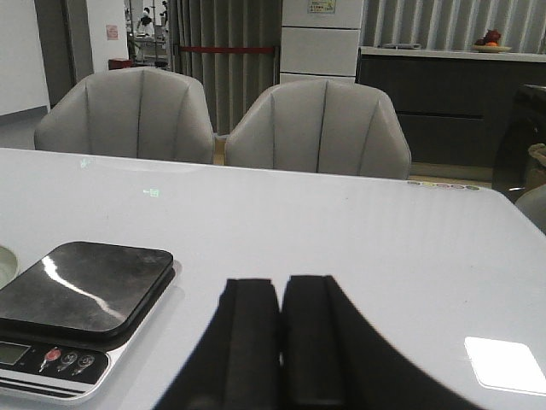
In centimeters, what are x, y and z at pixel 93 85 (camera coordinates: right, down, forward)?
(-50.7, -31.2, 121.2)

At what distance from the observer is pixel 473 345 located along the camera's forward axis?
412mm

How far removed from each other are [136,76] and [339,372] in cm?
128.0

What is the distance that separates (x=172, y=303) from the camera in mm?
450

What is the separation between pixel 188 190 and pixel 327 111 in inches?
21.88

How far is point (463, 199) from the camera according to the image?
0.783 metres

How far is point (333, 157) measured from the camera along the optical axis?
46.19 inches

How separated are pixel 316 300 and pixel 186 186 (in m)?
0.701

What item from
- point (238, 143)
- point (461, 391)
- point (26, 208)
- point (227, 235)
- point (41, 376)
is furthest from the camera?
point (238, 143)

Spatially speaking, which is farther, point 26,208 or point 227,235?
point 26,208

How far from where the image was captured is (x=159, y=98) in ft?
3.982

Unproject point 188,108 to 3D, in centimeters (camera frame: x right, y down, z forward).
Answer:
(-22.7, -24.2, 117.0)

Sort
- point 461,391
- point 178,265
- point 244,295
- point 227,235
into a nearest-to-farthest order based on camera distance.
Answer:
point 244,295
point 461,391
point 178,265
point 227,235

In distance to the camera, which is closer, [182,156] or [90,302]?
[90,302]

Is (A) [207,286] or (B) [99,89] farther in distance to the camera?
(B) [99,89]

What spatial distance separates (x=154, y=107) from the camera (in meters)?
1.221

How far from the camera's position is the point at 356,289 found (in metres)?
0.492

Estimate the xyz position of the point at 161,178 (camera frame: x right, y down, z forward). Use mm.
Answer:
(-215, -33, 831)

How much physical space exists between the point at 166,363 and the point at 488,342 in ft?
1.011

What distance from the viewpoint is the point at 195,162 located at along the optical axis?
44.80 inches

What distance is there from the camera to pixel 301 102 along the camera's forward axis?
46.56 inches

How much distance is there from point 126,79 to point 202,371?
4.182 ft

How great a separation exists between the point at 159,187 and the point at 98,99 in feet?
1.918
